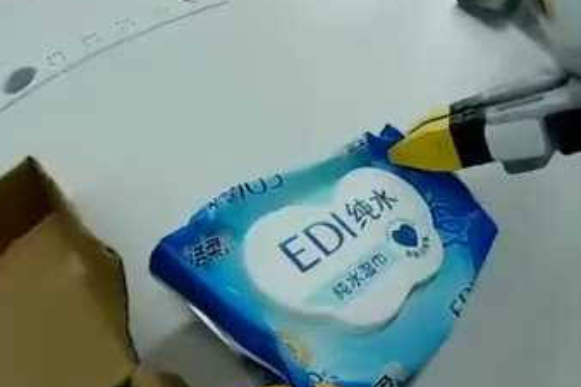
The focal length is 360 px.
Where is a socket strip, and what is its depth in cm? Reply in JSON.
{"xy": [26, 78], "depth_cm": 26.2}
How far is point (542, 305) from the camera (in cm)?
23.6
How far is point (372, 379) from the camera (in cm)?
12.6
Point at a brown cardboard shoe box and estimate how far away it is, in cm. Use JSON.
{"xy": [19, 372], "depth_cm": 9.7}
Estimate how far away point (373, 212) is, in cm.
16.9
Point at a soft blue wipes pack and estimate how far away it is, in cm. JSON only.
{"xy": [332, 267], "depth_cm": 14.5}
